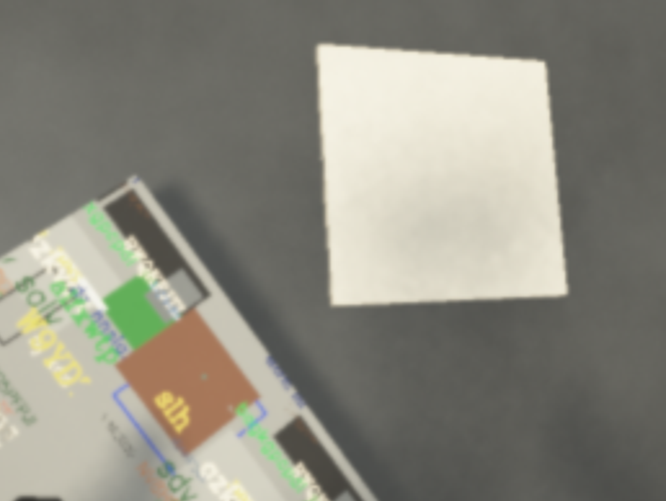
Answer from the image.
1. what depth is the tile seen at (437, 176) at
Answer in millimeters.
Maybe 256 millimeters.
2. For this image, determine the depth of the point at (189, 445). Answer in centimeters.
Roughly 19.5 centimeters.
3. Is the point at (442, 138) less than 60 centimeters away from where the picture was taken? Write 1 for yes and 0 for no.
1
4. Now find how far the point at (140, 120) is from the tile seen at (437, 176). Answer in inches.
It's about 3.5 inches.
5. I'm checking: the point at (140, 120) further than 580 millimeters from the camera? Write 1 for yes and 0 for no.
0
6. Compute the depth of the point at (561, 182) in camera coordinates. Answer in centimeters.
It's about 27.2 centimeters away.
